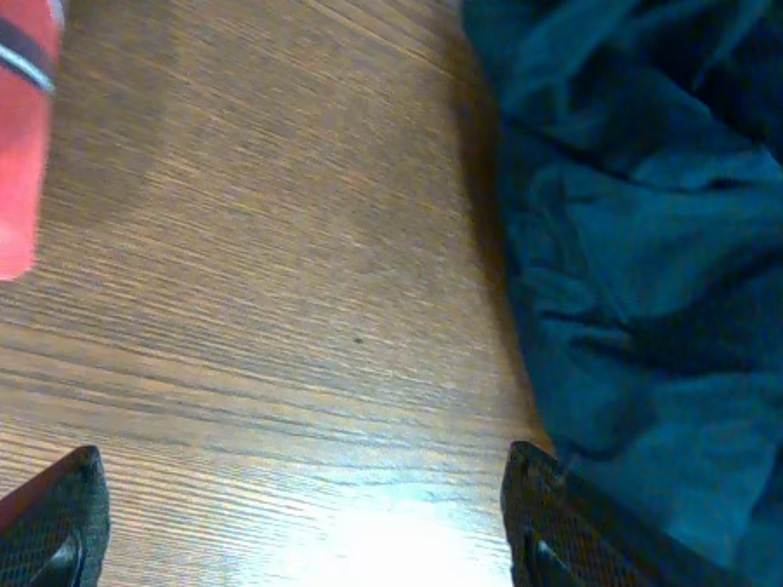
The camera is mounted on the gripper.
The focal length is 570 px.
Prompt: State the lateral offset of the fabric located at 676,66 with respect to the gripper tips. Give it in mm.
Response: 130 mm to the right

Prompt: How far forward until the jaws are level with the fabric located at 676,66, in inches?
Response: 5.5 in

